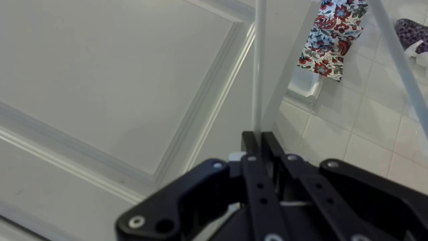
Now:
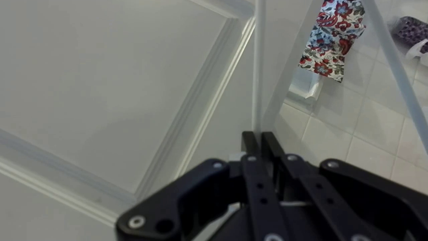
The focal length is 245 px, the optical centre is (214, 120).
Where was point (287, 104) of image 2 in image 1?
[288, 102]
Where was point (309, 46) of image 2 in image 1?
[310, 47]
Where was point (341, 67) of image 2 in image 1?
[340, 67]
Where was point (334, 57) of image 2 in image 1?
[333, 57]
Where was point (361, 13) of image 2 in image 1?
[359, 16]
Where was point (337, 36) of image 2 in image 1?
[336, 38]
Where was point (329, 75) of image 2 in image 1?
[328, 75]
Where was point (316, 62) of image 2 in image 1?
[316, 62]
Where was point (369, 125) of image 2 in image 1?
[368, 123]
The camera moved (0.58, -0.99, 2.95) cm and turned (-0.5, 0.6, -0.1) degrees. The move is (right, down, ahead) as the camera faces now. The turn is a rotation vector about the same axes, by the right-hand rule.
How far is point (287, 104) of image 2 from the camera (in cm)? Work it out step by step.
Same point in image 1: (288, 102)
Lens distortion: small
Without the rotation = (288, 102) rotated by (0.5, -0.6, 0.1) degrees = (285, 100)
Parallax in y = 100 - 104 = -4 px, too small to triangulate
Depth ≈ 59.2 cm
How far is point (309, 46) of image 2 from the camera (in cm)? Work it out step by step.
Same point in image 1: (310, 47)
Lens distortion: small
Without the rotation = (310, 47) rotated by (0.5, -0.6, 0.1) degrees = (307, 45)
Parallax in x = 307 - 309 = -2 px, too small to triangulate
Depth ≈ 60.1 cm
